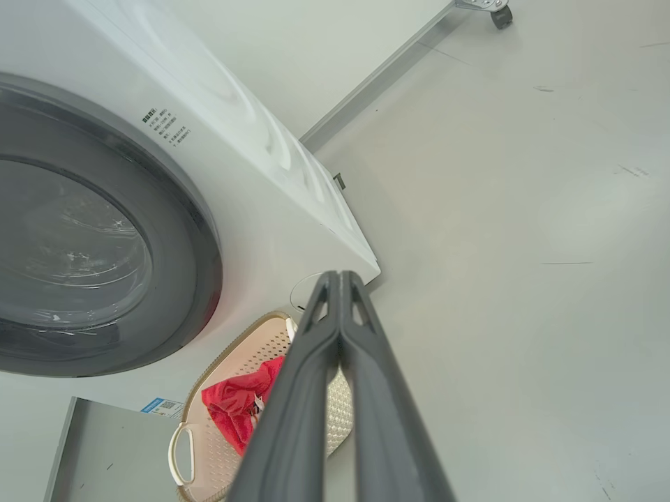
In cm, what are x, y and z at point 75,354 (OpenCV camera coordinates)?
(-39.6, 15.9, 50.7)

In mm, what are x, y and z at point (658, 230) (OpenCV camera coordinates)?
(408, -26, 430)

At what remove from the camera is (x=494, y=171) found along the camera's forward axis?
66.6 centimetres

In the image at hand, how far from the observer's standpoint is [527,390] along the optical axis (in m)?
0.426

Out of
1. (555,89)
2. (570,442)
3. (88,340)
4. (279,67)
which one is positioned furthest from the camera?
(279,67)

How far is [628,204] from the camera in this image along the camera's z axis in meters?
0.472

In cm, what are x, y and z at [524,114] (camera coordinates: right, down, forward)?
(38.7, -27.8, 70.2)

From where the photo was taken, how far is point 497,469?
1.311ft

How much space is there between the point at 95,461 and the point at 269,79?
1.238 metres

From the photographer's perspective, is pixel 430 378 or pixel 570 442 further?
pixel 430 378

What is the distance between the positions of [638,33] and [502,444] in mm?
764

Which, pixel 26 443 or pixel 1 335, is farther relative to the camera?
pixel 26 443

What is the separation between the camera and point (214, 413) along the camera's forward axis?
0.524 meters

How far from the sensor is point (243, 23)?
2.740 feet

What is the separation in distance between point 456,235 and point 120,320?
1.872 feet

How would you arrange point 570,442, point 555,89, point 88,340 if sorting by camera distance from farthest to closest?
point 555,89 > point 88,340 > point 570,442

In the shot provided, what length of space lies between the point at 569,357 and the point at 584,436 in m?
0.088

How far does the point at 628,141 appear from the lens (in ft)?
1.718

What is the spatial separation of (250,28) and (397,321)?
0.794m

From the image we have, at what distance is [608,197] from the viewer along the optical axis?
496 millimetres

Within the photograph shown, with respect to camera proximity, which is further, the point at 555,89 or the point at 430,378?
the point at 555,89

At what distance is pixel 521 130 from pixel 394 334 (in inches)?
18.70

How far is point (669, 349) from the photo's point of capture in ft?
1.181
